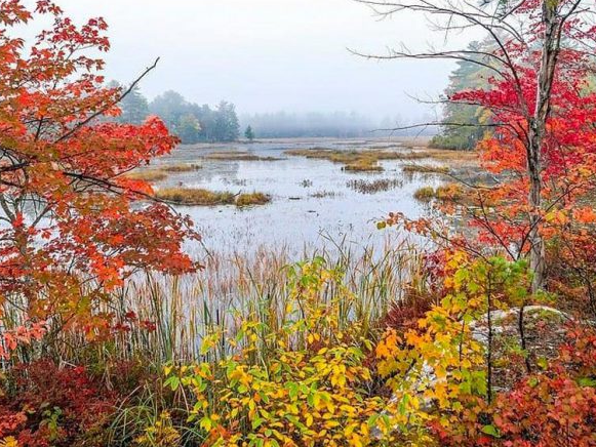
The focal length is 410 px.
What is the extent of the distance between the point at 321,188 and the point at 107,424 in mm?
17739

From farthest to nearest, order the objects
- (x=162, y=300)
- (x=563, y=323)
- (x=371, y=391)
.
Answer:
(x=162, y=300)
(x=371, y=391)
(x=563, y=323)

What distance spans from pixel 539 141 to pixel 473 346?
285 cm

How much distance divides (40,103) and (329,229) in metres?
9.51

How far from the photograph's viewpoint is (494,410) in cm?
226

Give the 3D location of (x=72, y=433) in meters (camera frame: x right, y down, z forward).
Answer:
(-1.94, 1.80, 3.51)

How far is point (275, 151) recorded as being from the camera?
54443 mm

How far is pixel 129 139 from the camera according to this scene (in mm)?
4038

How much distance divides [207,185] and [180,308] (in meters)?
17.3

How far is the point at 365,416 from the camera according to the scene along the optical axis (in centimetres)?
287

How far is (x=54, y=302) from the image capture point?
11.4ft

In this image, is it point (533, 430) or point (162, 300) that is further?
point (162, 300)

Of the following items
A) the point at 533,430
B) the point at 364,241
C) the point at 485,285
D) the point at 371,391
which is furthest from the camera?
the point at 364,241

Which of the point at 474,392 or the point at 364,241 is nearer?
the point at 474,392

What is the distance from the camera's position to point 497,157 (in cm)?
815

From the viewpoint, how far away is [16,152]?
3.47 meters

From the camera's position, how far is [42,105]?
11.8 ft

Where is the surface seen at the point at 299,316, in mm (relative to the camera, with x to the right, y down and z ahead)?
(12, 1254, 5589)

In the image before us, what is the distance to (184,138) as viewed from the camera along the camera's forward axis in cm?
6555

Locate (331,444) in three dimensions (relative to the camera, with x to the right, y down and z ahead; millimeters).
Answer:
(197, 1292, 2417)

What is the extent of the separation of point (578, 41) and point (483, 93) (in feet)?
3.72

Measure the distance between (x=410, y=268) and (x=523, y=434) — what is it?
15.1 feet

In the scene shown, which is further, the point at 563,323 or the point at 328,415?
the point at 563,323
